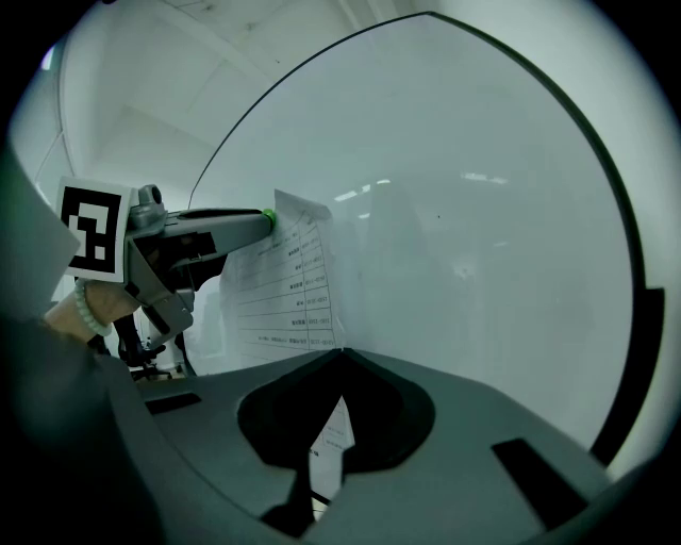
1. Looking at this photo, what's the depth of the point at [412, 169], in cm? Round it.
10 cm, roughly.
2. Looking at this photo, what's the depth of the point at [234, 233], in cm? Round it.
13 cm, roughly.
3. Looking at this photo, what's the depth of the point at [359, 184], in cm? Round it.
12 cm, roughly.
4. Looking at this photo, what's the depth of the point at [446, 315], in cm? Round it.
9 cm, roughly.
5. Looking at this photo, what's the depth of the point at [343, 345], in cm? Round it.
12 cm, roughly.
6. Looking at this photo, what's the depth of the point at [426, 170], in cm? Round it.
10 cm, roughly.
